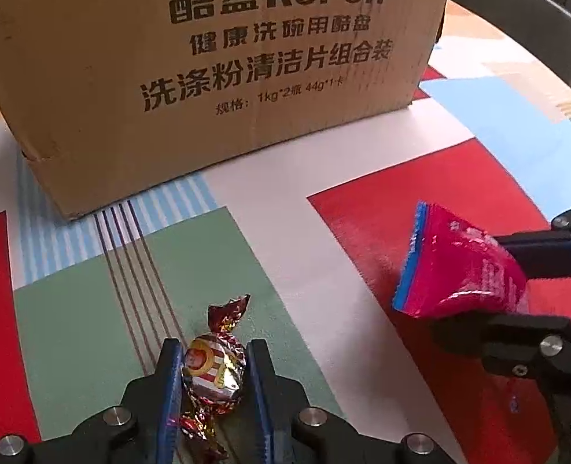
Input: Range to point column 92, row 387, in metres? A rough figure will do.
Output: 0.11
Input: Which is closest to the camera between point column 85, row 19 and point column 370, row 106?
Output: point column 85, row 19
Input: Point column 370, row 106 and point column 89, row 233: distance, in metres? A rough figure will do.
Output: 0.18
